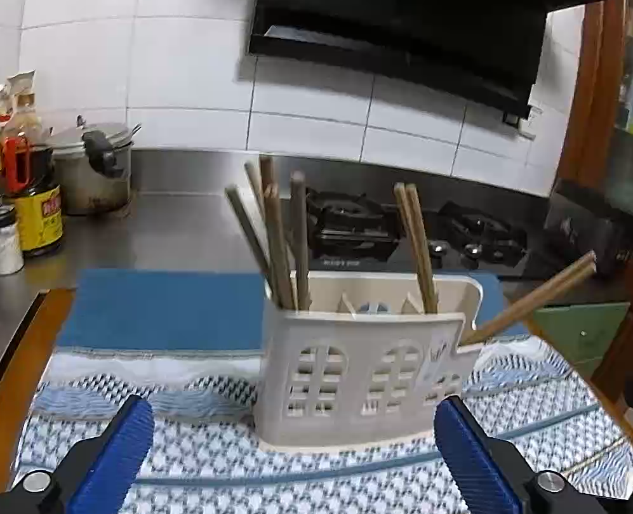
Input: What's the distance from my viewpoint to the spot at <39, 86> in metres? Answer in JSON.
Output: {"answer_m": 0.765}
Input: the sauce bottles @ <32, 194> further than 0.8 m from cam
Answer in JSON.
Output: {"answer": false}
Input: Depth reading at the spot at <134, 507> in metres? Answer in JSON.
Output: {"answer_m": 0.223}
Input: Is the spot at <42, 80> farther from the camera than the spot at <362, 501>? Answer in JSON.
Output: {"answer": true}
